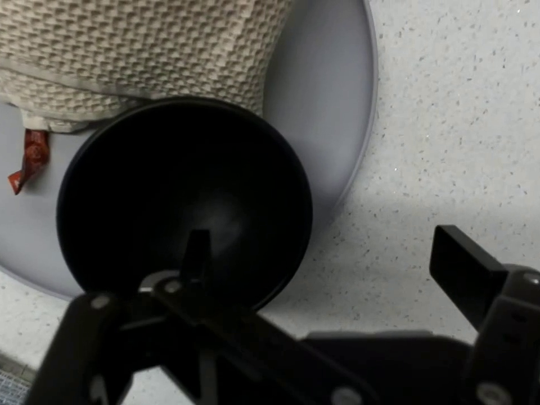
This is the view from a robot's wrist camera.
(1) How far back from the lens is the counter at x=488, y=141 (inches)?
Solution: 11.5 in
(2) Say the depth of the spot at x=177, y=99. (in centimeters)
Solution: 18.8 cm
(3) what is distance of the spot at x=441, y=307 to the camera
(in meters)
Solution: 0.319 m
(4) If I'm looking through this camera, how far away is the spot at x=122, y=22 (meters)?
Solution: 0.177 m
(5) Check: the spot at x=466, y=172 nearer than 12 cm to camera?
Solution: no
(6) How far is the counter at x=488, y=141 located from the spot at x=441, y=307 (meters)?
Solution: 0.126 m
